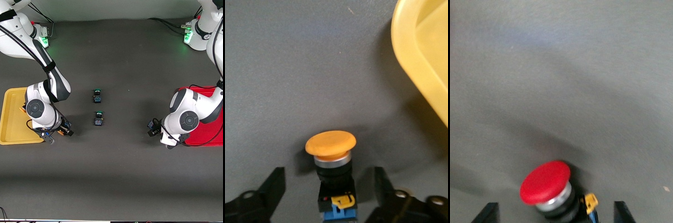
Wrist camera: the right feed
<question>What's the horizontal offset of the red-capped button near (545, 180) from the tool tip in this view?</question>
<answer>Left: 6 millimetres.</answer>
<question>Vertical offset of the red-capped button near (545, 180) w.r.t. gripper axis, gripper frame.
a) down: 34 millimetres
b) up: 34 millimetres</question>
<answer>b</answer>
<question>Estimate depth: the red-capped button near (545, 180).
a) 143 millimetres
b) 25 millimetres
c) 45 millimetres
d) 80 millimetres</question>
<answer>a</answer>
